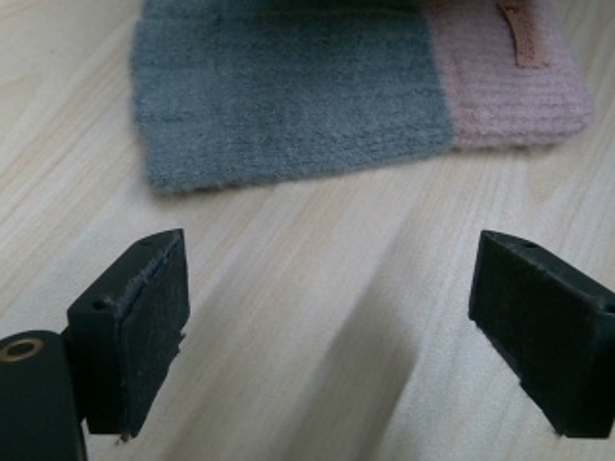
[request] Let me know the depth of point (152, 260). Tell me briefly.
[reply] The distance between the lens and point (152, 260) is 7.4 cm.
[request] Between point (291, 423) and point (79, 193), what's the distance? Tell me briefly.
[reply] The vector from point (291, 423) to point (79, 193) has a length of 9.1 cm.
[request] how far away is point (410, 267) from the camera in this shot
Tell me briefly.
[reply] In camera coordinates, point (410, 267) has a depth of 13.0 cm.
